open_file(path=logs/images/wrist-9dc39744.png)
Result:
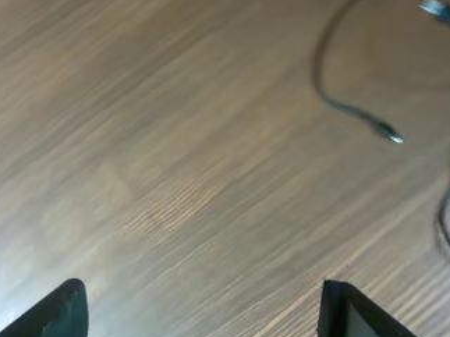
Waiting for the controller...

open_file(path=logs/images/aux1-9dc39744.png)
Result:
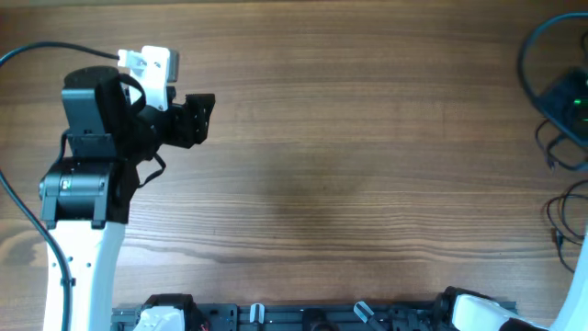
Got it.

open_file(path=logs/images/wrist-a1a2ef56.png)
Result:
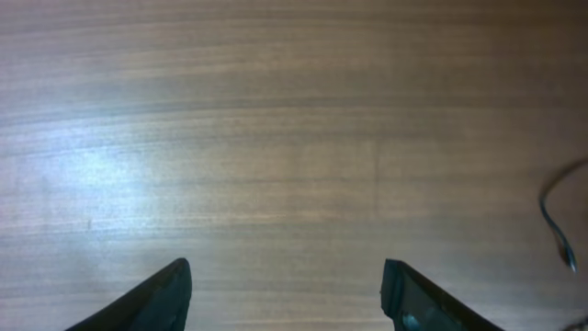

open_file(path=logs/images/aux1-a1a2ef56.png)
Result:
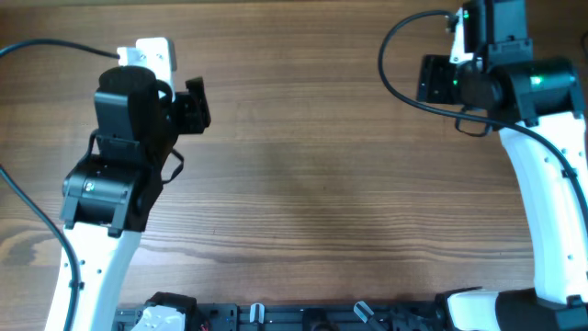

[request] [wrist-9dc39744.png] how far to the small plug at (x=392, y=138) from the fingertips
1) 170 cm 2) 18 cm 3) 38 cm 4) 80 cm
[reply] 3) 38 cm
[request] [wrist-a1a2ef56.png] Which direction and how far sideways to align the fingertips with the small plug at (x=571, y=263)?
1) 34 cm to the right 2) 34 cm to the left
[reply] 1) 34 cm to the right
